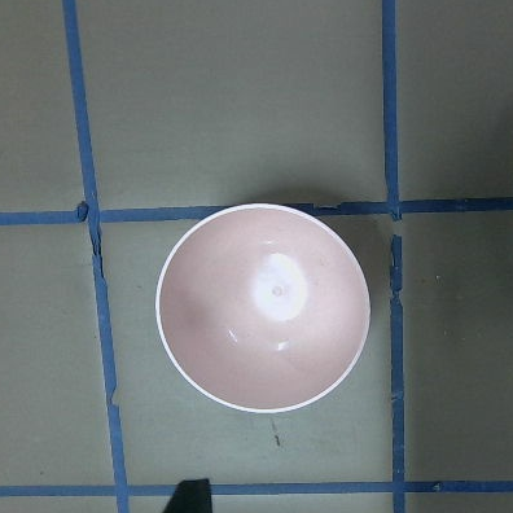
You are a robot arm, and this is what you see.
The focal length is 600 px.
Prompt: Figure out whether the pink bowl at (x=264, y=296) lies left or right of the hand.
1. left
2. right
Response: 1

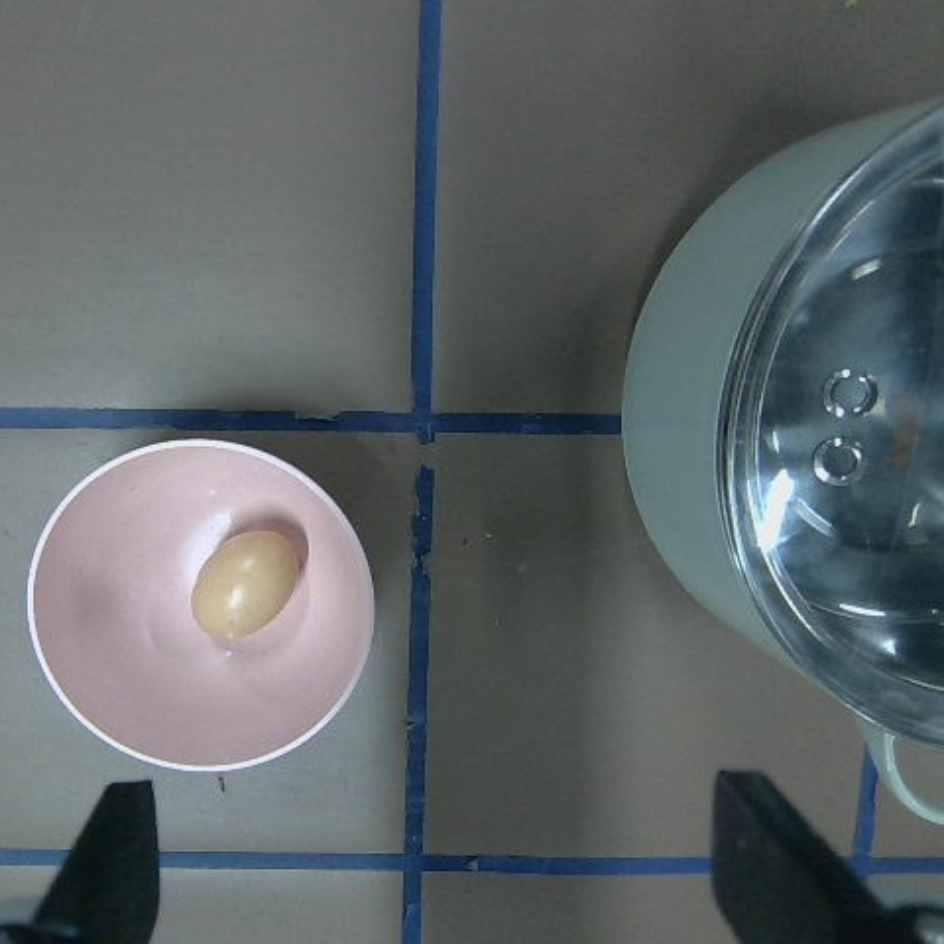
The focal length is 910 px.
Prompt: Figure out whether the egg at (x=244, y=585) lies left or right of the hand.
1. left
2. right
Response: 1

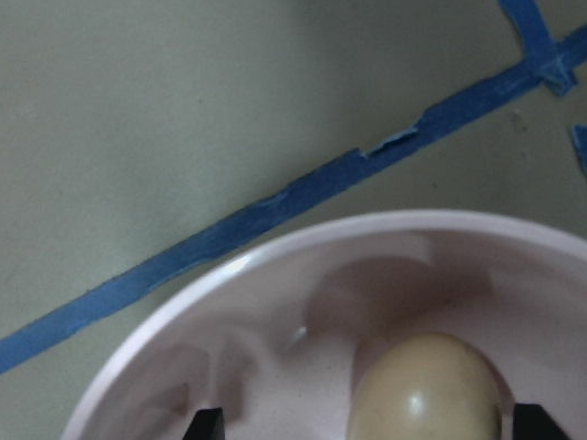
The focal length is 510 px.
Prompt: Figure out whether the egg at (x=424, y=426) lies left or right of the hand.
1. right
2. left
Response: 1

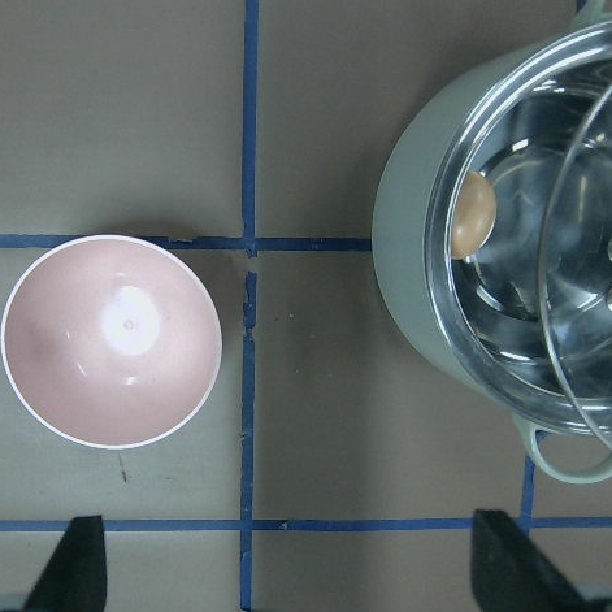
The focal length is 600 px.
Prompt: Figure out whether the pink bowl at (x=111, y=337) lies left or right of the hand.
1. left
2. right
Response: 1

